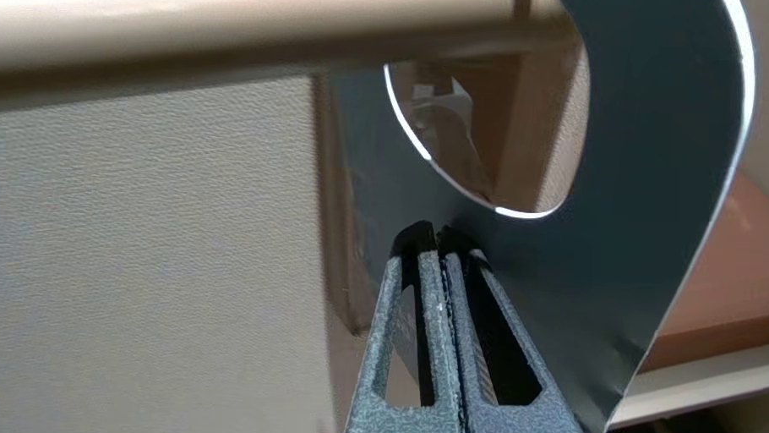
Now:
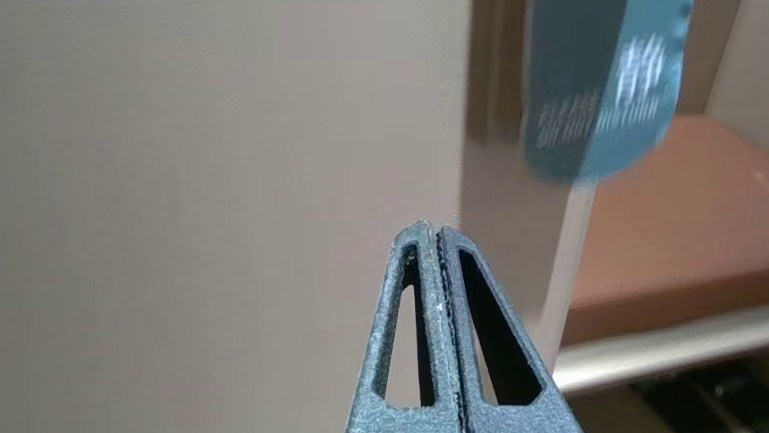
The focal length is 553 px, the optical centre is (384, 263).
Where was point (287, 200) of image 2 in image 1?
[88, 372]
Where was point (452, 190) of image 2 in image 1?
[330, 344]
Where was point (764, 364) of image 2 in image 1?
hidden
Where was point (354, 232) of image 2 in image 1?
[196, 395]
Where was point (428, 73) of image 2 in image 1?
[277, 227]
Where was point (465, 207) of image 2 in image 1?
[350, 358]
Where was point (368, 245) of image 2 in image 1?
[220, 404]
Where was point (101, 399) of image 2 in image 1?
out of view
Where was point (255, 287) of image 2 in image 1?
out of view
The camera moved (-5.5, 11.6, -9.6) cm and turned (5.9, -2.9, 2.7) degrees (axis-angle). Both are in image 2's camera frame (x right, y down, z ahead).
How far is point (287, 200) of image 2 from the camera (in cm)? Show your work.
Same point in image 1: (88, 372)
Lens distortion: small
Without the rotation = (88, 372) rotated by (-5.9, 2.9, -2.7) degrees = (122, 442)
Shift in y = 442 - 200 = 242 px
Pixels from centre = 442 - 263 = 179 px
Depth = (focal length · move down - pixels from centre · move ahead) / shift = (553 · 11.6 - 179 · (-9.6)) / 242 = (6414.8 - (-1718.4)) / 242 = 8133.2 / 242 = 33.6 cm
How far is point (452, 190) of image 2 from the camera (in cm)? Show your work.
Same point in image 1: (330, 344)
Lens distortion: small
Without the rotation = (330, 344) rotated by (-5.9, 2.9, -2.7) degrees = (363, 405)
Shift in y = 405 - 190 = 215 px
Pixels from centre = 405 - 263 = 142 px
Depth = (focal length · move down - pixels from centre · move ahead) / shift = (553 · 11.6 - 142 · (-9.6)) / 215 = (6414.8 - (-1363.2)) / 215 = 7778 / 215 = 36.2 cm
